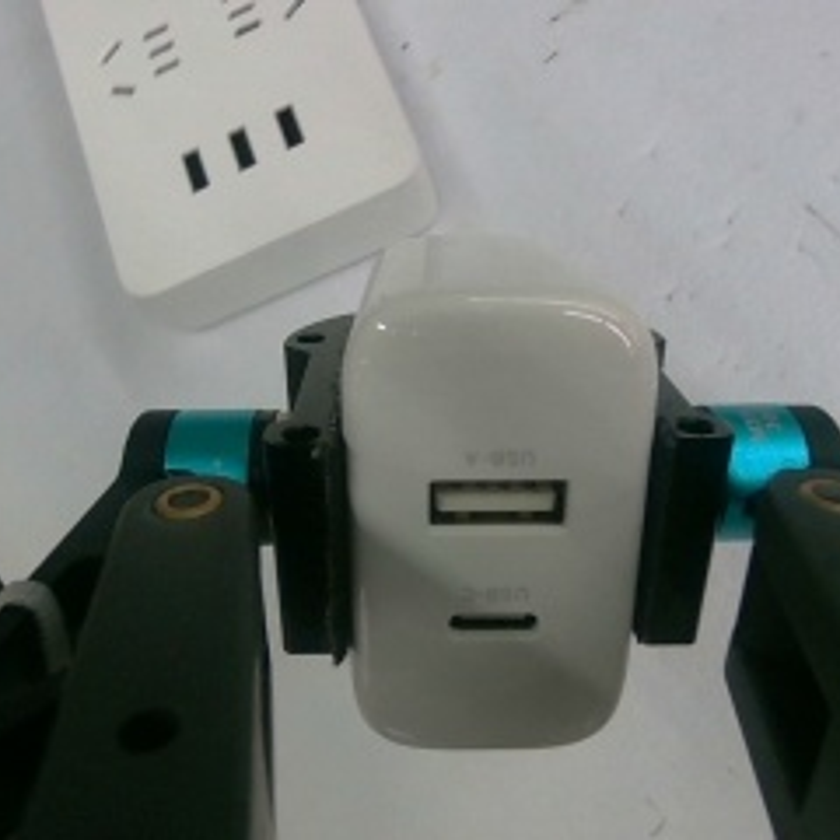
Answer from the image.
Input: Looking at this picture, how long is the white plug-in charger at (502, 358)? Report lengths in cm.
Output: 6.5 centimeters
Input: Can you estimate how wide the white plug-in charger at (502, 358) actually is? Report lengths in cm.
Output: 3.3 centimeters
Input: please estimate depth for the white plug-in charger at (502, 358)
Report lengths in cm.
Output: 8.1 centimeters
